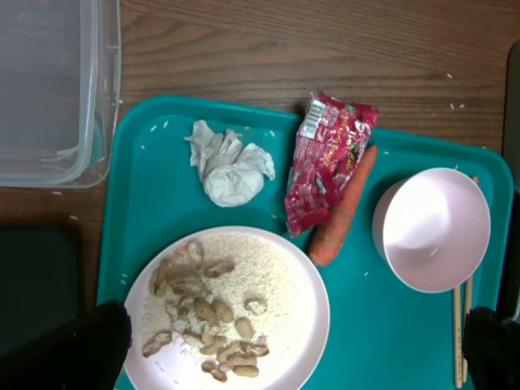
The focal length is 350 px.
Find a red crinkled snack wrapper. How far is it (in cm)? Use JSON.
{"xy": [336, 128], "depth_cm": 31.8}
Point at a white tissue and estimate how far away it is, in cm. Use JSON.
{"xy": [233, 166], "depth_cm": 29.8}
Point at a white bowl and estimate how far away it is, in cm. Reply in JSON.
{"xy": [430, 223], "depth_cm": 38.1}
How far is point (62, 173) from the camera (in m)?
0.201
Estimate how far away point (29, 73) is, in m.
0.281
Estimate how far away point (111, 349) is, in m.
0.086
